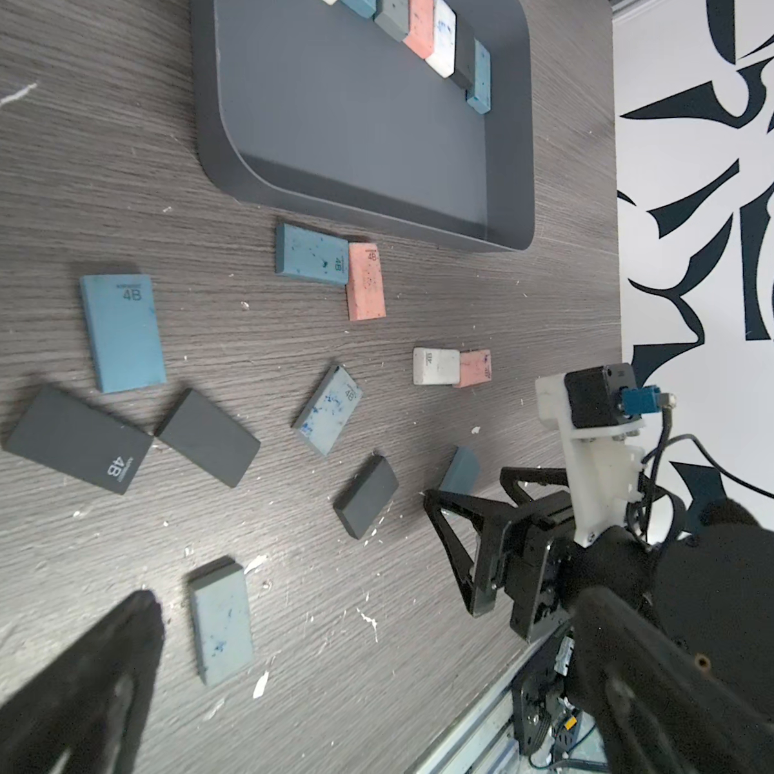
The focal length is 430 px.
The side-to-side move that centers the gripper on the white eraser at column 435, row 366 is 6 centimetres to the right.
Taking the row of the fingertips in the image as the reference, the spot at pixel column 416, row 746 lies below it.
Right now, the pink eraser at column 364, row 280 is 20 centimetres from the gripper tips.
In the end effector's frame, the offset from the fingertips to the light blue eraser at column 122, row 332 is 10 centimetres to the left, 2 centimetres up and 10 centimetres forward.
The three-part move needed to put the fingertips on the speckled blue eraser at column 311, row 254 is 3 centimetres to the left, 3 centimetres up and 18 centimetres forward.
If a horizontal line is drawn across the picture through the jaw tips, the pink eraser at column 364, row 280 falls above it.
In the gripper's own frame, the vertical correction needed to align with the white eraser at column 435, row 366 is 5 centimetres down.
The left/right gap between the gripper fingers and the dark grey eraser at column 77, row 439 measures 11 centimetres to the left.
